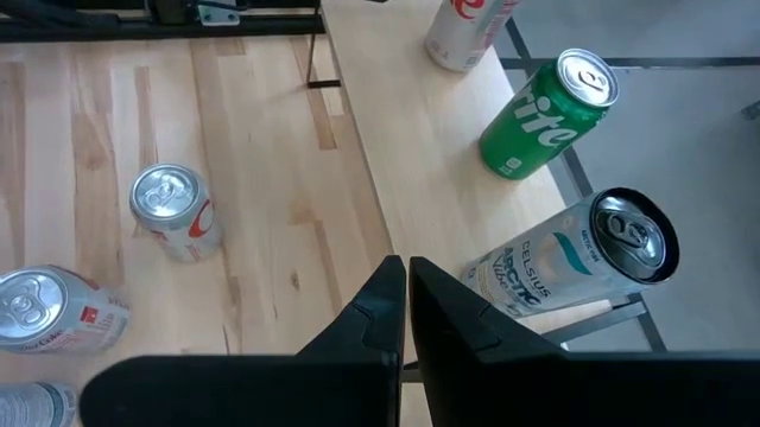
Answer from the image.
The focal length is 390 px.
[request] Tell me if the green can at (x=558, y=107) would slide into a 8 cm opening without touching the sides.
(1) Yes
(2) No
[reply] 1
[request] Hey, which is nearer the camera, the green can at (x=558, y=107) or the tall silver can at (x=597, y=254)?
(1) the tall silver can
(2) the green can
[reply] 1
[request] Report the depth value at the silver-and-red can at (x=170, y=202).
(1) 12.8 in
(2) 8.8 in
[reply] 1
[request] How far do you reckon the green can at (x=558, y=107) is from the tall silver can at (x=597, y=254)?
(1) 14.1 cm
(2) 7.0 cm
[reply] 1
